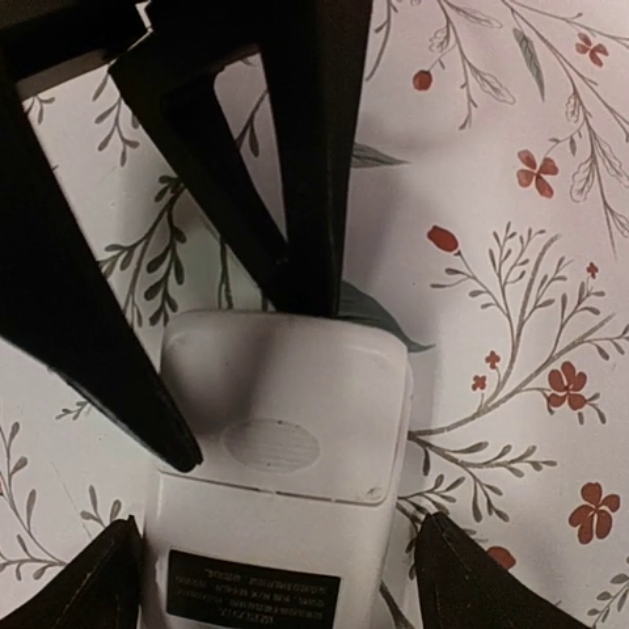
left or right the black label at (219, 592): Left
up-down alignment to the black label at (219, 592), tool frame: 0.002 m down
